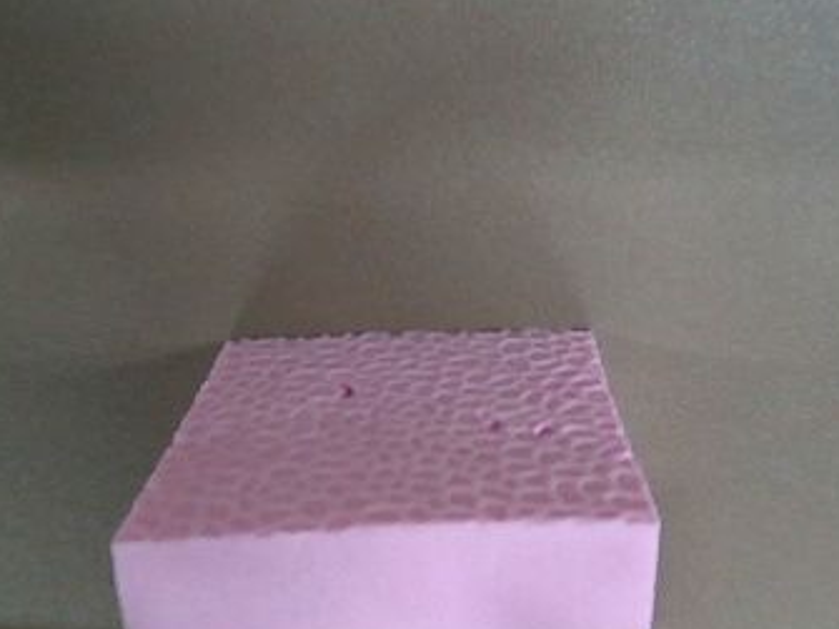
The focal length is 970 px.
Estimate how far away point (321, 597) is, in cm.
10.2
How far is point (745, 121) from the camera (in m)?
0.15
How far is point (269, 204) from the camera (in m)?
0.15
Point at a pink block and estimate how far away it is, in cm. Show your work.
Position in the image: (389, 542)
Endpoints: (118, 596), (652, 596)
Apparent size = 652 - 118 = 534 px
Actual size ≈ 5.7 cm
Distance = focal length · actual size / apparent size = 970 · 5.7 / 534 = 10.4 cm
